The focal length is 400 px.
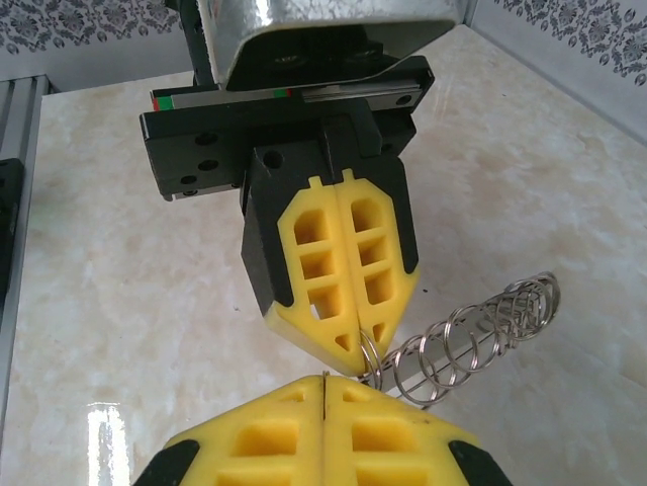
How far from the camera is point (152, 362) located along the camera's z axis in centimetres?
30.8

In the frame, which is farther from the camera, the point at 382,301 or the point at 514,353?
the point at 514,353

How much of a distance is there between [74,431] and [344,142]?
0.286 meters

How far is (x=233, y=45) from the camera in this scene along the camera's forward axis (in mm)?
76

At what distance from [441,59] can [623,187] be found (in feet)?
1.115

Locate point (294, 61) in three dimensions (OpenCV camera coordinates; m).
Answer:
(-0.007, -0.044, 0.095)

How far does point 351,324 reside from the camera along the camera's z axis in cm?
12.5

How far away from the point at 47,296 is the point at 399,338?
30.7 cm

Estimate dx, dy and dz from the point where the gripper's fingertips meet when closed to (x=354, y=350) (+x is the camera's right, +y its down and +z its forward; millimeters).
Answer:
(9, -2, 33)

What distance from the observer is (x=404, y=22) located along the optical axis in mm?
81

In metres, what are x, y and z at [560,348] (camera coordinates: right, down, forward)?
(0.191, 0.082, 0.318)

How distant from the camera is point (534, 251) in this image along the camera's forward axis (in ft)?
1.256

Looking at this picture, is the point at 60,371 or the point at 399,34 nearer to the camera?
the point at 399,34

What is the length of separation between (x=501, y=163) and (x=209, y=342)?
380mm

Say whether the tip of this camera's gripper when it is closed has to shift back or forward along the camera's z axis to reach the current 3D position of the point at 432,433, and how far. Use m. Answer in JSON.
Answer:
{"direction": "back", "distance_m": 0.028}

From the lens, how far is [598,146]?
491 mm

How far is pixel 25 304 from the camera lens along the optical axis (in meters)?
0.340

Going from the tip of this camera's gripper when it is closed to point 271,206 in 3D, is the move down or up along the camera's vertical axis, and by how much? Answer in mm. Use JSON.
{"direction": "up", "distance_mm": 47}

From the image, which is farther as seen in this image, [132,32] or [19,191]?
[132,32]

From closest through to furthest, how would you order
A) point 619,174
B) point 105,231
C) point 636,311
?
point 636,311 < point 105,231 < point 619,174

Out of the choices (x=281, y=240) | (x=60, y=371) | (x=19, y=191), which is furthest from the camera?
(x=19, y=191)

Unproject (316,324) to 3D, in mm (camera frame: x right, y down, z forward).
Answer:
(-2, 24, 122)

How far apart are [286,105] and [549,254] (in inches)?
13.70

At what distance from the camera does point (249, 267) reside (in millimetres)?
146

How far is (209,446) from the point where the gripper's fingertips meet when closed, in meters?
0.036

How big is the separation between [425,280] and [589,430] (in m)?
0.161

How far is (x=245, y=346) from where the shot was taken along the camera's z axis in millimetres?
318
